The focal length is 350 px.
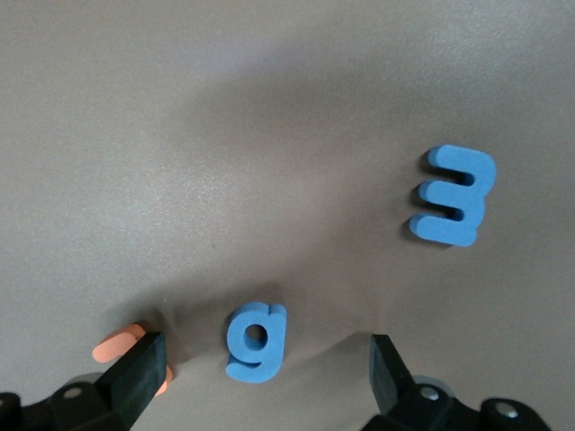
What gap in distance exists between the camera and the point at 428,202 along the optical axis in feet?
0.458

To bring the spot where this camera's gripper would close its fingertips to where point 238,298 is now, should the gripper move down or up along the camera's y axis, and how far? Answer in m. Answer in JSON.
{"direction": "up", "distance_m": 0.029}

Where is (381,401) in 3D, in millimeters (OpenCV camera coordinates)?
(34, 69, 130)

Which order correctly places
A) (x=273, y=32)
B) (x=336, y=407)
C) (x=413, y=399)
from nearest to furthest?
(x=413, y=399) < (x=273, y=32) < (x=336, y=407)

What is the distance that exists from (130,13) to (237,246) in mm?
95

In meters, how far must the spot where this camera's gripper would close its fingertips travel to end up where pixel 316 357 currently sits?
0.025

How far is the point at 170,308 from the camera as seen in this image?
5.78 inches

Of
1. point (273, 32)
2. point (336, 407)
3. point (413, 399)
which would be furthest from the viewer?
point (336, 407)

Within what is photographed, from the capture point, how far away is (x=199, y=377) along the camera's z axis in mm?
153

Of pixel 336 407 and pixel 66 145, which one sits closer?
pixel 66 145

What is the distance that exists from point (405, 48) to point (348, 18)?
24mm

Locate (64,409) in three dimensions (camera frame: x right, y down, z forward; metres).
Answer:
(-0.064, 0.054, 0.098)

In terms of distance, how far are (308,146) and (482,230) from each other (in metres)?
0.079

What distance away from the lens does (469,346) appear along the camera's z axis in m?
0.151

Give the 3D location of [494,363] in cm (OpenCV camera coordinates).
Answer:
(9.1, 6.4, 15.3)

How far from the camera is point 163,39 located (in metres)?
0.128

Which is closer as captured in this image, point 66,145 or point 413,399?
point 413,399

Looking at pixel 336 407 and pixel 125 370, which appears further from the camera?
pixel 336 407

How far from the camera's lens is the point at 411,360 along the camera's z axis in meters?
0.152

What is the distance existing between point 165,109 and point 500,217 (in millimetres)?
140

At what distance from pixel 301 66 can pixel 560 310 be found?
0.489ft

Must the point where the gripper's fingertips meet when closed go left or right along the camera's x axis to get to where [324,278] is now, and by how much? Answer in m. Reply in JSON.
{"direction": "right", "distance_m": 0.025}

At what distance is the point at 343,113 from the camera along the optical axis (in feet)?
0.437

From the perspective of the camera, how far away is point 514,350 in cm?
15.2

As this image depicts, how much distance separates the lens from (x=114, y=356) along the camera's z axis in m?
0.139

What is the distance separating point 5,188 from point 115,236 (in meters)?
0.046

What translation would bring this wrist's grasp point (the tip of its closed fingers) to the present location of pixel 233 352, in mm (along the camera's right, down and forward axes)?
(-13, -7, -21)
